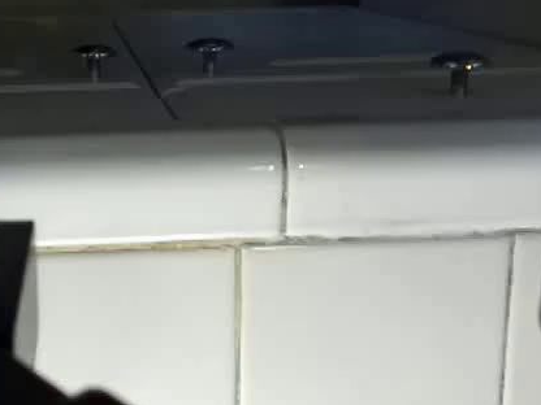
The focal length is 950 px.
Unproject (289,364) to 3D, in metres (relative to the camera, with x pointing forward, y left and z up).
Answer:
(0.396, -0.006, -0.065)

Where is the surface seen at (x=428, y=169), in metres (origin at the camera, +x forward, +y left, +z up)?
(0.382, -0.059, 0.013)

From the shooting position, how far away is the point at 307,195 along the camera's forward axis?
37.6 centimetres

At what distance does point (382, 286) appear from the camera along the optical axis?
1.297 ft

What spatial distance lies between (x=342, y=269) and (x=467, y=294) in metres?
0.052

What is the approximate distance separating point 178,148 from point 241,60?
252mm

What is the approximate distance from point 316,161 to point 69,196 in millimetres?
96

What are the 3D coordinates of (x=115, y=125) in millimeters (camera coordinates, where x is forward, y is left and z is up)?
(377, 62, 31)

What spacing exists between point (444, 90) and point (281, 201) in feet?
0.517

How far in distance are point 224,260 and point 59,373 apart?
0.262 ft

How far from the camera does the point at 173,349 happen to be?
15.14 inches

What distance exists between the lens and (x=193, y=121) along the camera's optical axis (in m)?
0.388

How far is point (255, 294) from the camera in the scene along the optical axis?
1.263 feet

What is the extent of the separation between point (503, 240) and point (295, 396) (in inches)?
4.09

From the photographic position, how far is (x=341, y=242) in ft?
1.268

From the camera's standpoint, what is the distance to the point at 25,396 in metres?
0.104

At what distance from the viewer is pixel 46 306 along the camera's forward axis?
36.8 cm

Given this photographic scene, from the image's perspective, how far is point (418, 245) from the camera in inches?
15.49
